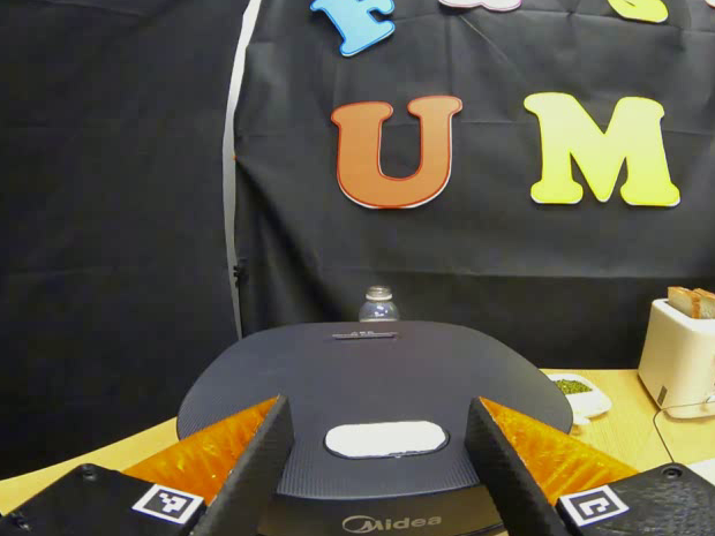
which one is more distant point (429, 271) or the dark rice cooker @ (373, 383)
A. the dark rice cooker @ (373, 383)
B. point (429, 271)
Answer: B. point (429, 271)
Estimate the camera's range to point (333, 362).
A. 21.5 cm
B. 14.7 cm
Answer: A. 21.5 cm
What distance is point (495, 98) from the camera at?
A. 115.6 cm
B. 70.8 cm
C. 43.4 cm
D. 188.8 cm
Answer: B. 70.8 cm
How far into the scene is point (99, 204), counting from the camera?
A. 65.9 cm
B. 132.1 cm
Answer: A. 65.9 cm
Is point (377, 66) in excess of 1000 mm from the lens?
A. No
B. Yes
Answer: A. No
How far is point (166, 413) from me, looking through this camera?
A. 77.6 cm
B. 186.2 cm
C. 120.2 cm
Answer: A. 77.6 cm
